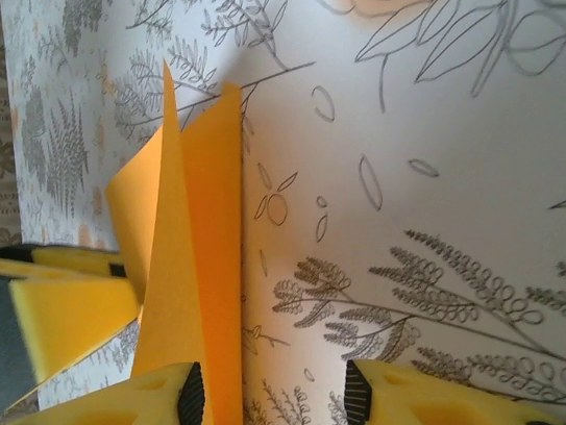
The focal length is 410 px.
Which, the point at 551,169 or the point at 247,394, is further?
the point at 247,394

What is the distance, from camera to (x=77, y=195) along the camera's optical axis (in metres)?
0.301

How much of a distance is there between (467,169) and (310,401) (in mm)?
79

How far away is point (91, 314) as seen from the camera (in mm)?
138

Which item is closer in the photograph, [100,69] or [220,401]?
[220,401]

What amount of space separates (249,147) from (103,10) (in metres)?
0.161

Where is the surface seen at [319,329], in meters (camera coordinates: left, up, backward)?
(-0.010, -0.032, -0.111)

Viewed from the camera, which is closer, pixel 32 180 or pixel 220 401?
pixel 220 401

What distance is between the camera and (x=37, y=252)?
0.179 metres

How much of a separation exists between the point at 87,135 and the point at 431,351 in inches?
10.22

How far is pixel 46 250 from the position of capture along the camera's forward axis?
182 mm

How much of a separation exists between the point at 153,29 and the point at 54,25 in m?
0.199

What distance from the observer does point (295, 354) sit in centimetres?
12.0

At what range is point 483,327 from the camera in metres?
0.077

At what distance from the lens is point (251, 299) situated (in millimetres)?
135

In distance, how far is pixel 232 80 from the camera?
0.440 feet

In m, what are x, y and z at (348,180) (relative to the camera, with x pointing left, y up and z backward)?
(-0.016, 0.008, -0.100)
